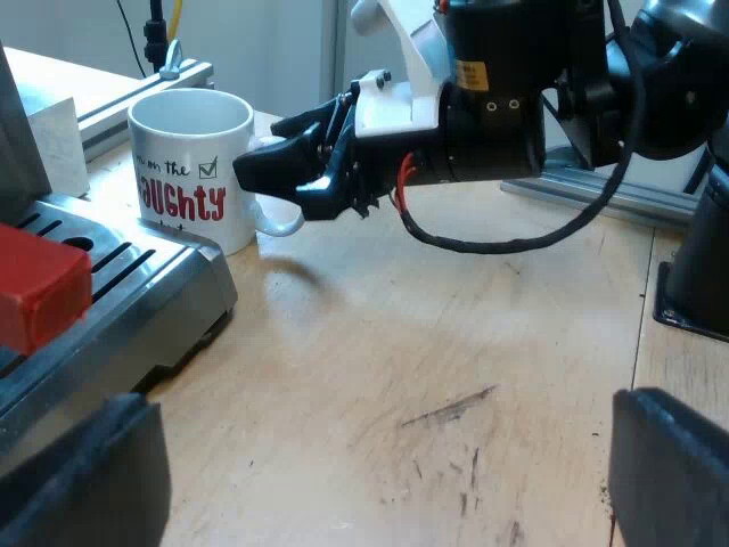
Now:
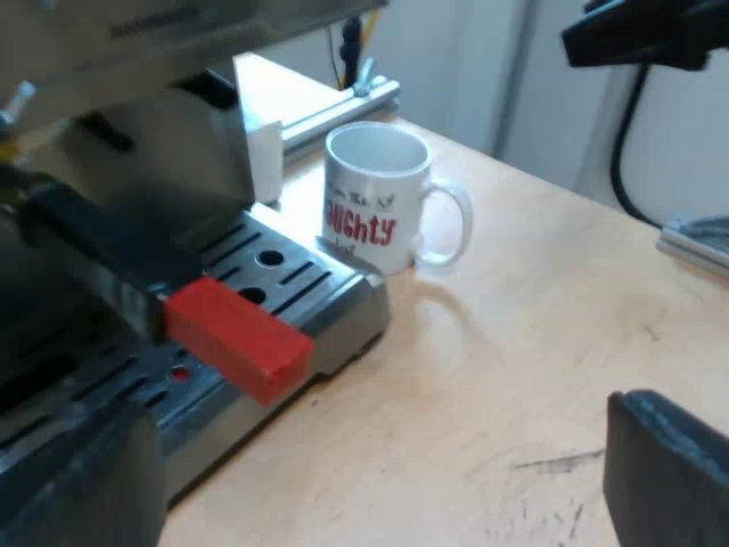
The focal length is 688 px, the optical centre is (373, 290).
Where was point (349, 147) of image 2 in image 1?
[155, 112]
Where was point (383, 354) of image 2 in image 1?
[234, 338]
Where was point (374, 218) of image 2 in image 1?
[199, 189]
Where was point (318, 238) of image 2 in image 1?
[136, 219]
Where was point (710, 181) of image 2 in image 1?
hidden
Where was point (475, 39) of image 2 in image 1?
[288, 33]
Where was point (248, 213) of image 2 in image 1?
[43, 203]
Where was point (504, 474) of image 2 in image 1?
[389, 436]
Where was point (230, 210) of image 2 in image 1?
[20, 204]
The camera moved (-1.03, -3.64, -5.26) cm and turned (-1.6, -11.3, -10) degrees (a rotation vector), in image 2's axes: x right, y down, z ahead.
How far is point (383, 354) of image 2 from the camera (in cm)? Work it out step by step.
Same point in image 1: (234, 338)
Lens distortion: small
With the camera's turn undone = (234, 338) rotated by (1.6, 11.3, 10) degrees = (367, 305)
Shift in y = 305 - 354 = -49 px
Pixels from centre = 305 - 290 = 15 px
Depth = (focal length * move down - pixels from centre * move ahead) / shift = (688 * (-3.64) - 15 * (-5.26)) / (-49) = (-2504.32 - (-78.9)) / (-49) = -2425.42 / (-49) = 49.5 cm
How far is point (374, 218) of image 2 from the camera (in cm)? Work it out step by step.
Same point in image 1: (199, 189)
Lens distortion: small
With the camera's turn undone = (199, 189) rotated by (1.6, 11.3, 10) degrees = (358, 156)
Shift in y = 156 - 218 = -62 px
Pixels from centre = 156 - 290 = -134 px
Depth = (focal length * move down - pixels from centre * move ahead) / shift = (688 * (-3.64) - (-134) * (-5.26)) / (-62) = (-2504.32 - 704.84) / (-62) = -3209.16 / (-62) = 51.8 cm
